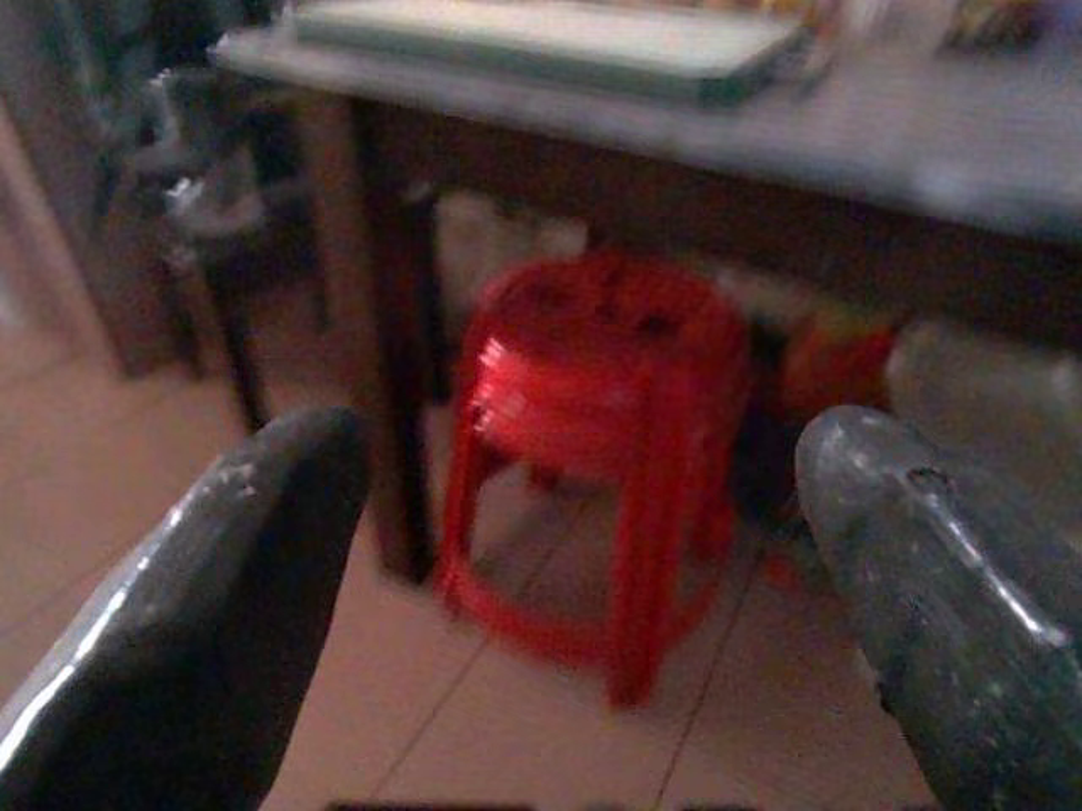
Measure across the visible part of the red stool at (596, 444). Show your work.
Physical size ≈ 49.4 cm
Edge pixels: (571, 663), (618, 255)
Apparent size = √((618 − 571)² + (663 − 255)²) = 411 px
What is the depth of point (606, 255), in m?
0.82
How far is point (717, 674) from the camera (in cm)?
87.5
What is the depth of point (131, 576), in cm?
6.1
